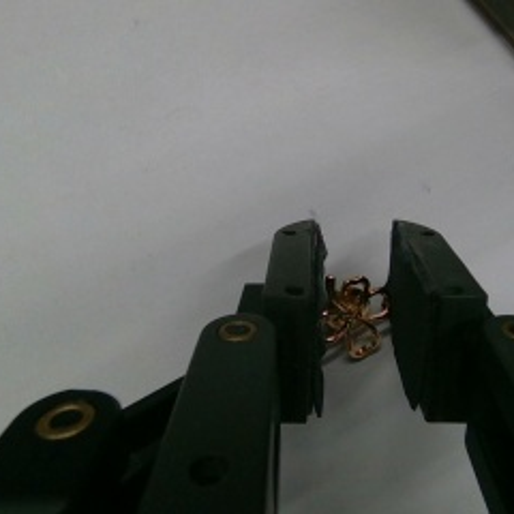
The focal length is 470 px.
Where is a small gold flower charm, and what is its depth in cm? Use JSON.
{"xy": [350, 330], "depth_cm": 9.6}
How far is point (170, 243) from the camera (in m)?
0.120
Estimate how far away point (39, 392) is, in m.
0.106
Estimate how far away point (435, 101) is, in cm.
13.9
